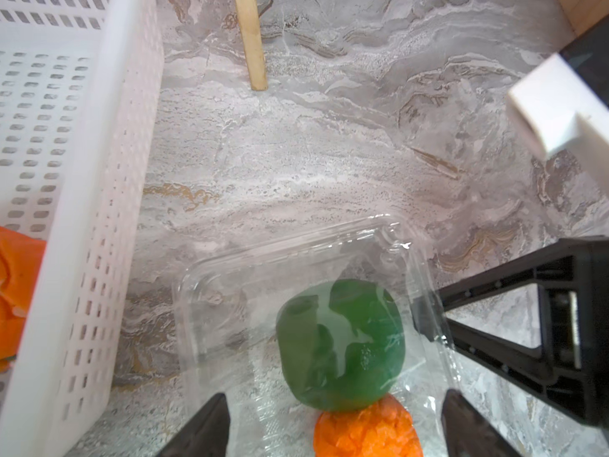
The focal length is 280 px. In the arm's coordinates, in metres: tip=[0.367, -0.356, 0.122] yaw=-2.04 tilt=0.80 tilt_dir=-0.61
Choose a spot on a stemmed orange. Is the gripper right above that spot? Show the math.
Stemmed orange: pixel (369, 445)
Going straight down, the gripper lands at: (324, 386)
Offset right in the picture ≈ 0.023 m
Offset up in the picture ≈ -0.025 m
Picture right, in the arm's axes = (cos(yaw), sin(yaw)) = (cos(-2.04), sin(-2.04)) = (-0.452, -0.892)
Picture up, in the arm's axes = (-sin(yaw), cos(yaw)) = (0.892, -0.452)
Move = offset right · picture right + offset up · picture up = 0.023 · (-0.452, -0.892) + (-0.025) · (0.892, -0.452) = (-0.033, -0.009) m
New position = tip + move = (0.367, -0.356) + (-0.033, -0.009) = (0.334, -0.365) m
Length of the move = √((-0.033)² + (-0.009)²) = 0.034 m
Lined up (within 0.02 m)? 0.034 ≥ 0.02, so no
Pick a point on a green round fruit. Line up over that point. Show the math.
Green round fruit: pixel (340, 345)
Going straight down, the gripper lands at: (324, 386)
Offset right in the picture ≈ 0.008 m
Offset up in the picture ≈ 0.018 m
Picture right, in the arm's axes = (cos(yaw), sin(yaw)) = (cos(-2.04), sin(-2.04)) = (-0.452, -0.892)
Picture up, in the arm's axes = (-sin(yaw), cos(yaw)) = (0.892, -0.452)
Move = offset right · picture right + offset up · picture up = 0.008 · (-0.452, -0.892) + 0.018 · (0.892, -0.452) = (0.012, -0.015) m
New position = tip + move = (0.367, -0.356) + (0.012, -0.015) = (0.379, -0.371) m
Length of the move = √(0.012² + (-0.015)²) = 0.019 m
Lined up to begin with (within 0.02 m)? 0.019 < 0.02, so yes
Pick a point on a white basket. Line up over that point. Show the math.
White basket: pixel (83, 259)
Going straight down, the gripper lands at: (324, 386)
Offset right in the picture ≈ -0.094 m
Offset up in the picture ≈ 0.046 m
Picture right, in the arm's axes = (cos(yaw), sin(yaw)) = (cos(-2.04), sin(-2.04)) = (-0.452, -0.892)
Picture up, in the arm's axes = (-sin(yaw), cos(yaw)) = (0.892, -0.452)
Move = offset right · picture right + offset up · picture up = -0.094 · (-0.452, -0.892) + 0.046 · (0.892, -0.452) = (0.084, 0.063) m
New position = tip + move = (0.367, -0.356) + (0.084, 0.063) = (0.451, -0.293) m
Length of the move = √(0.084² + 0.063²) = 0.105 m
Lined up to begin with (within 0.02 m)? 0.105 ≥ 0.02, so no
